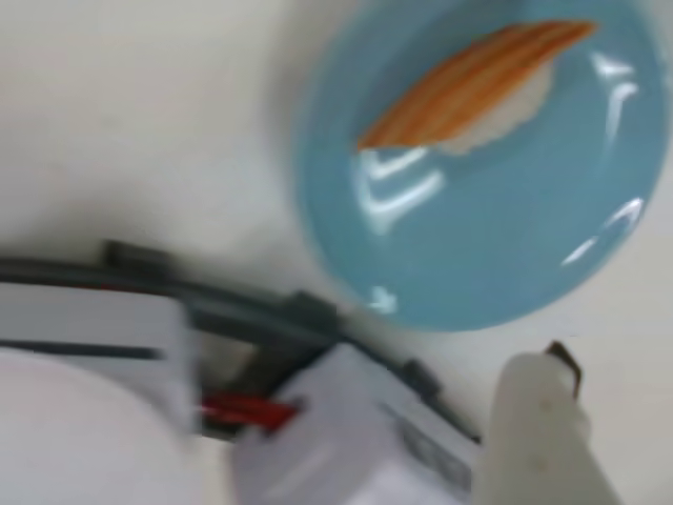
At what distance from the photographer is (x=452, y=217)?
19.2 centimetres

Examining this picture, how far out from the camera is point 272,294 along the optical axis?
199mm

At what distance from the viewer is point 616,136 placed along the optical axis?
0.18 m

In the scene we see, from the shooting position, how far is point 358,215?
7.21 inches

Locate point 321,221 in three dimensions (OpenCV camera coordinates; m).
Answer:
(0.007, -0.027, 0.180)

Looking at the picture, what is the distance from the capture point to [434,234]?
0.635 feet

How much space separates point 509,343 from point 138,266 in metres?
0.22

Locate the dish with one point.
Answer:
[483,231]

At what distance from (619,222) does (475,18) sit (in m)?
0.13

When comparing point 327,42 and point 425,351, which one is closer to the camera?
point 327,42

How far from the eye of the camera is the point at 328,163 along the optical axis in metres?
0.17

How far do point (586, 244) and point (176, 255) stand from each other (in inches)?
8.68

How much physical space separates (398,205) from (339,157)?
0.129ft

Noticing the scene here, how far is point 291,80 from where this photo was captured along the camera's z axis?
0.16m

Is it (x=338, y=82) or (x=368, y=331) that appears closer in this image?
(x=338, y=82)

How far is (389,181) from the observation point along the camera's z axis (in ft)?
0.59

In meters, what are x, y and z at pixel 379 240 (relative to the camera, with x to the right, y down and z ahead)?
(0.038, -0.019, 0.190)
